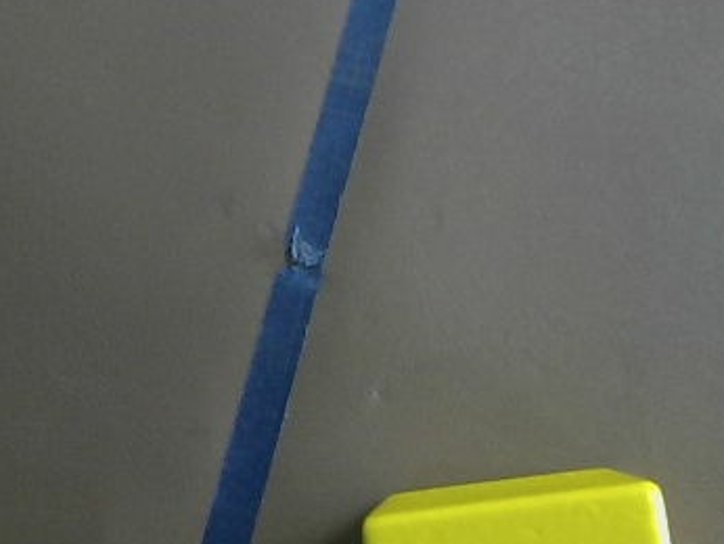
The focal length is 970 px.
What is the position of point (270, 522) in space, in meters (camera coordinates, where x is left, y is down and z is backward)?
(0.019, 0.052, -0.206)

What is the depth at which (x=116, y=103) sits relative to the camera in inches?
8.82

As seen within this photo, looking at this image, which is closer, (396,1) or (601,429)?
(601,429)

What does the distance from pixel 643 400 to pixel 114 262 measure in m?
0.118

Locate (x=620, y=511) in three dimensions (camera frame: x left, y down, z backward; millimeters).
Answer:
(-42, 39, -154)

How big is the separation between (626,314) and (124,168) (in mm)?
114

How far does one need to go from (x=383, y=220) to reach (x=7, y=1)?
98 millimetres

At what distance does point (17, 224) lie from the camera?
22.1 cm

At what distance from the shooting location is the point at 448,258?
0.212 m

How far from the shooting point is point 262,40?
0.224m

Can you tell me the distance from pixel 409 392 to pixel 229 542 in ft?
0.158

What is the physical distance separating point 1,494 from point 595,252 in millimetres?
135

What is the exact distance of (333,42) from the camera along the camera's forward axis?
22.3cm

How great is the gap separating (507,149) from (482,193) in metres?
0.012

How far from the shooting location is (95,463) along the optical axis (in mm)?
211

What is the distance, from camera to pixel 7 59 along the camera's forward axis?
228mm

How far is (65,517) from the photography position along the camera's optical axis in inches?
8.23

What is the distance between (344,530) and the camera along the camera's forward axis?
20.4cm

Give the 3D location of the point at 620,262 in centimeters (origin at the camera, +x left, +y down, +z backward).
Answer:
(-5.6, -0.2, -20.9)
